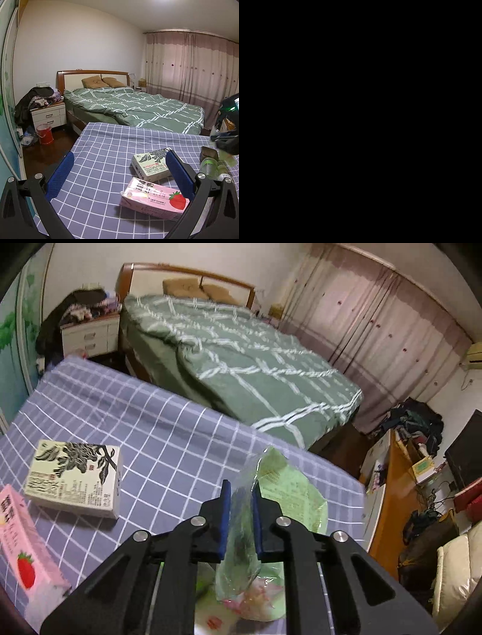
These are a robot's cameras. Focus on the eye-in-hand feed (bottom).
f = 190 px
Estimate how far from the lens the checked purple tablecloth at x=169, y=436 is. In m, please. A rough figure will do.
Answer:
The camera is 0.23m from the checked purple tablecloth at x=169, y=436.
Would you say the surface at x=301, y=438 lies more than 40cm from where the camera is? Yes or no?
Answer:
Yes
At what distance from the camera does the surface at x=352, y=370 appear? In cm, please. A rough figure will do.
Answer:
That's 218cm.
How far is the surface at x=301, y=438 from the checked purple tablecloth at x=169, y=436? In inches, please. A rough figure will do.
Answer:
Estimated: 20in.
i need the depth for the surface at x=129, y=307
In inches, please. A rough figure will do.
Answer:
Its depth is about 44in.
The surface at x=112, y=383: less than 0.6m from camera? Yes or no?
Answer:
Yes
